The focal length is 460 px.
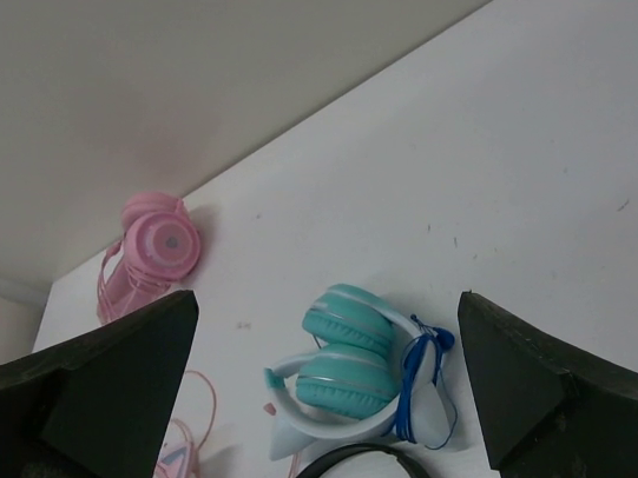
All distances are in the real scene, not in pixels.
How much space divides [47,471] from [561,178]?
44.5 cm

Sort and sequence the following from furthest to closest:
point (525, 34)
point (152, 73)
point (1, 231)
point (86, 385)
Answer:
point (1, 231) > point (152, 73) > point (525, 34) > point (86, 385)

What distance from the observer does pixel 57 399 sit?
0.265 feet

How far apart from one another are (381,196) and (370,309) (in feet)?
0.597

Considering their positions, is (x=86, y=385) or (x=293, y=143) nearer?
(x=86, y=385)

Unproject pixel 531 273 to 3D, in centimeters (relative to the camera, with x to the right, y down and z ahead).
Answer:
(18.6, 3.0, 39.4)

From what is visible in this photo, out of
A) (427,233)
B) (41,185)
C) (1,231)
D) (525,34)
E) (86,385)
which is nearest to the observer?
(86,385)

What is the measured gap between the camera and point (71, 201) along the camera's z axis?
81.8 cm

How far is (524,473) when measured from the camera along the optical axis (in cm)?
9.5

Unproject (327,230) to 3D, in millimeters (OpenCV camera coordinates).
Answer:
(11, -11, 574)

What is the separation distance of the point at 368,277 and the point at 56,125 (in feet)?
1.705

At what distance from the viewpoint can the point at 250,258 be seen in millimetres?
637

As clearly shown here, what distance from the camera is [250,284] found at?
0.612m

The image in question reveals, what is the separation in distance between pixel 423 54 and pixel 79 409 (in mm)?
632

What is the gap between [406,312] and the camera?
451 mm

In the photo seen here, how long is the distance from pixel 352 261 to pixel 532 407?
43.5 centimetres

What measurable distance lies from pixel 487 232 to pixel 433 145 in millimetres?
144

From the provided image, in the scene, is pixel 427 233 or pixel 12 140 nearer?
pixel 427 233

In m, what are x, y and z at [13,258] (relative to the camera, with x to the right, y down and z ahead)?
(-0.596, 0.038, 0.926)

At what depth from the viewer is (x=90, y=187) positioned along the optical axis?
0.797 metres

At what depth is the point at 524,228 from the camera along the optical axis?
16.45 inches

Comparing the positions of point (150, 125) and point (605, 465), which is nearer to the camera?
point (605, 465)

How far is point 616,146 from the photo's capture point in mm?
401
